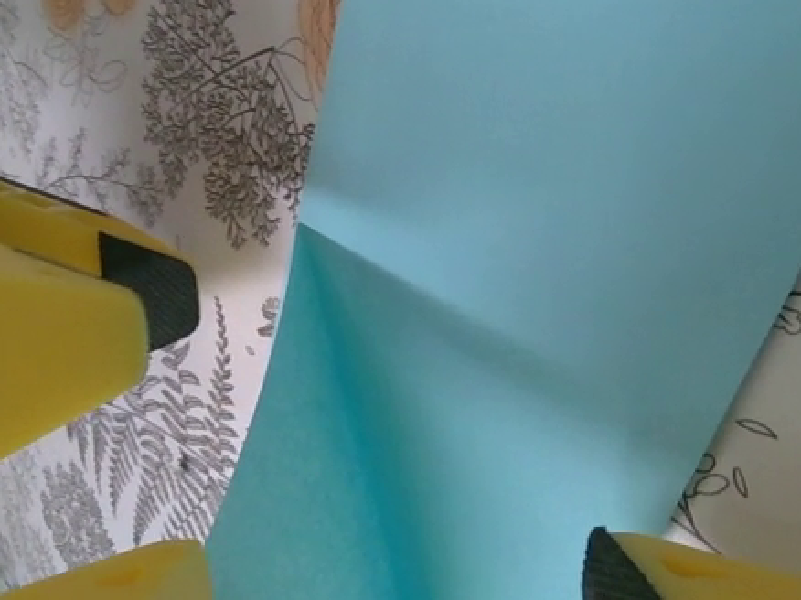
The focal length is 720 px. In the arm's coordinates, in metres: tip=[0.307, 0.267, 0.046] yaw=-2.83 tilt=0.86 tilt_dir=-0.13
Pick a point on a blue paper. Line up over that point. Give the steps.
Blue paper: pixel (617, 68)
Spot straight below the gripper: (548, 496)
Offset right in the picture: about 0.012 m
Offset up in the picture: about 0.066 m
Picture right, in the arm's axes = (cos(yaw), sin(yaw)) = (cos(-2.83), sin(-2.83)) = (-0.952, -0.307)
Picture up, in the arm's axes = (-sin(yaw), cos(yaw)) = (0.307, -0.952)
Move = offset right * picture right + offset up * picture up = 0.012 * (-0.952, -0.307) + 0.066 * (0.307, -0.952) = (0.009, -0.067) m
New position = tip + move = (0.307, 0.267) + (0.009, -0.067) = (0.316, 0.200) m
Distance to move = sqrt(0.009^2 + (-0.067)^2) = 0.068 m
Lined up already (within 0.02 m)? 0.068 >= 0.02, so no
